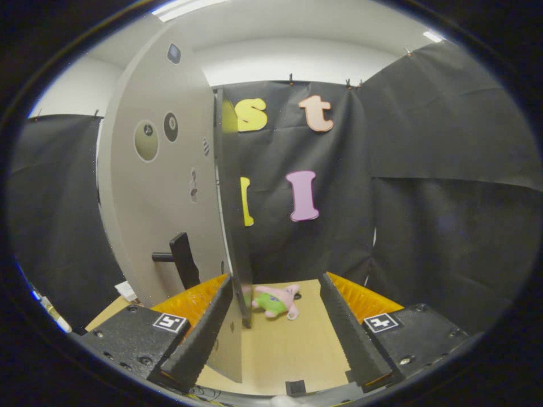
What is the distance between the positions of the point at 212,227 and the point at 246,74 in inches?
50.22

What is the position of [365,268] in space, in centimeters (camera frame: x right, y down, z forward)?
(69.5, 54.1, 116.3)

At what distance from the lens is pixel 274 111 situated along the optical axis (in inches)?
40.90

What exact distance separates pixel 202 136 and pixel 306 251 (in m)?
1.027

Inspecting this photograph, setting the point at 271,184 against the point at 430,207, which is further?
the point at 271,184

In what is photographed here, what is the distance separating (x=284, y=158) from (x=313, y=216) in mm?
434

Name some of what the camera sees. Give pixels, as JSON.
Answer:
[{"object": "wooden floor", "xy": [291, 351]}]

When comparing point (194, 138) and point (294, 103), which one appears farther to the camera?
point (294, 103)

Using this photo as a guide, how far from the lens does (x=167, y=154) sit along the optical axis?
24.1 centimetres

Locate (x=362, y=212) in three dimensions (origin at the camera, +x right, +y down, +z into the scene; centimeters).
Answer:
(60.3, 6.2, 112.2)

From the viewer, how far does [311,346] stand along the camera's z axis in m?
0.443

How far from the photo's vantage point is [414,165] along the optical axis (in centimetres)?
73.8

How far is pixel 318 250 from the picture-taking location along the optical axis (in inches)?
45.92

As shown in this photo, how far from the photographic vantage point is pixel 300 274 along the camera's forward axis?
119.1 centimetres

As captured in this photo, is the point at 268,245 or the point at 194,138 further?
the point at 268,245

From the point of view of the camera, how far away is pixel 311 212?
1109 mm

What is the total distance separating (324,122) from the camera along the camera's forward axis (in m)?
1.040

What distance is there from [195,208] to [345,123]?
3.704 ft
